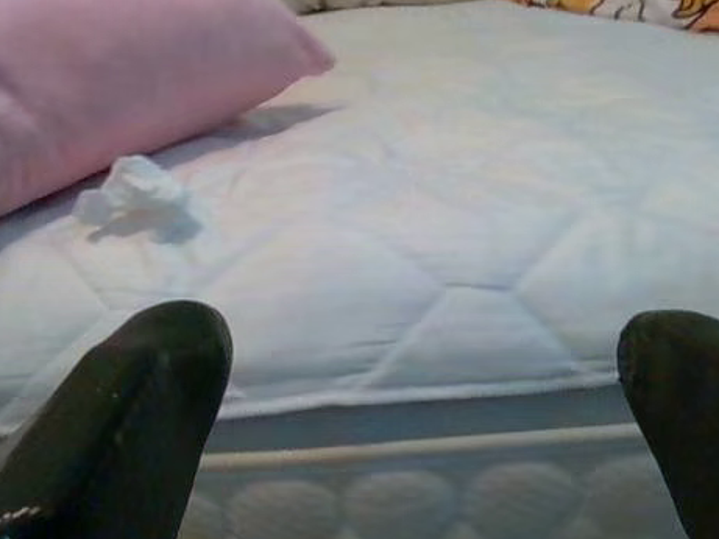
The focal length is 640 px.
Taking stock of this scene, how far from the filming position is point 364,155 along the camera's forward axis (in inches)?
19.26

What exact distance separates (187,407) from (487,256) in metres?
0.299

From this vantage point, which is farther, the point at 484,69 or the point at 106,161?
the point at 484,69

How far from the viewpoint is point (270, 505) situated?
14.45 inches

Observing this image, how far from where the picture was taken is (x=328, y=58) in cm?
57.6

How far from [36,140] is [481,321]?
0.298 meters

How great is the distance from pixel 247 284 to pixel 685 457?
302mm

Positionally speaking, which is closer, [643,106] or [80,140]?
[80,140]

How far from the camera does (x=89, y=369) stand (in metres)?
0.075

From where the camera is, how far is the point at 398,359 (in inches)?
13.54

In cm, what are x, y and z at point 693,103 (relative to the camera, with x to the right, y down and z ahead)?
(29.0, -14.5, 54.3)

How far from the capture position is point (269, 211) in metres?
0.418

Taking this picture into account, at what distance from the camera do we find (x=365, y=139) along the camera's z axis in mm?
522

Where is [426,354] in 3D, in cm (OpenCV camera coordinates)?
(3.6, 4.6, 34.4)

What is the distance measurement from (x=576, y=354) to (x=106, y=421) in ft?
1.021

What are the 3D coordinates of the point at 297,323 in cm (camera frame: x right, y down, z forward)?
(-3.4, 3.0, 35.0)

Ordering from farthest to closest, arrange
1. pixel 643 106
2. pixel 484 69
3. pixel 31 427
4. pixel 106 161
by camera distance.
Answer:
1. pixel 484 69
2. pixel 643 106
3. pixel 106 161
4. pixel 31 427

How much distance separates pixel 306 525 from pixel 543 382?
162 mm

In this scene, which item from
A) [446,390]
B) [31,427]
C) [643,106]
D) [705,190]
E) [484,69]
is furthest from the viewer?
[484,69]

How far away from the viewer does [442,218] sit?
395 mm

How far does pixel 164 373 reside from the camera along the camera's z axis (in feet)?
0.252

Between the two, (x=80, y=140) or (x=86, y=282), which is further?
(x=80, y=140)

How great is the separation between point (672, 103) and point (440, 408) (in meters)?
0.374
